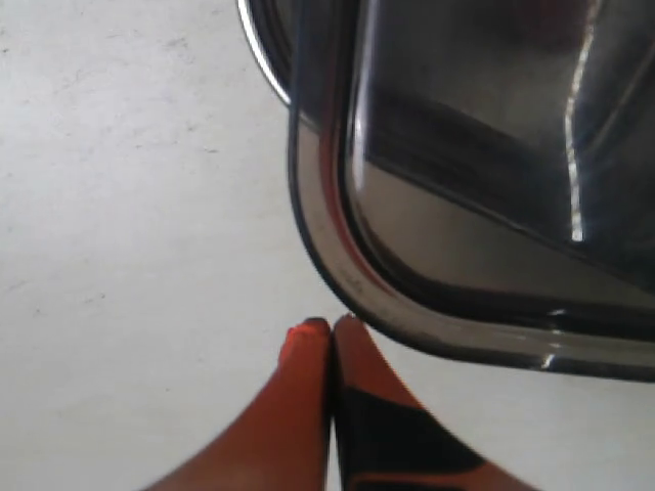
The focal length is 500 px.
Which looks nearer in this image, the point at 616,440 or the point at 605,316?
the point at 605,316

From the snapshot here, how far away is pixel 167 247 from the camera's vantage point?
17.4 cm

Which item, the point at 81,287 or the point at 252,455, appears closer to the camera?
the point at 252,455

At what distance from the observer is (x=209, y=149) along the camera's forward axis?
0.164 meters

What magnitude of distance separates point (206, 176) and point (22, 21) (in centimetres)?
7.1

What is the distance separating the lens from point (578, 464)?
19.5cm

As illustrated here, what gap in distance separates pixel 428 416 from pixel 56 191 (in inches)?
5.75

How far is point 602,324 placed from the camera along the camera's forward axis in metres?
0.171

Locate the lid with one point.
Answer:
[461,257]

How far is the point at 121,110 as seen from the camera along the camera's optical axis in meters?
0.161

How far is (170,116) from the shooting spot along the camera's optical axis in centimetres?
16.2

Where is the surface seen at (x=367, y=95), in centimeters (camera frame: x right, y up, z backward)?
(1.3, 3.9, -15.6)

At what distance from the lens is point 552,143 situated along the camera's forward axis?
0.161 m

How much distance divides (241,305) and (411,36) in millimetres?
106

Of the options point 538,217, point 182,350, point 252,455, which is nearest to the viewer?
point 252,455

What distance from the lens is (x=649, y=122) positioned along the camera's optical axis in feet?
0.523

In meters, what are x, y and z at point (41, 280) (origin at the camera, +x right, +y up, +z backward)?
(-0.100, -0.020, -0.179)

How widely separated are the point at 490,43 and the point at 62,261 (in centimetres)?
15.8
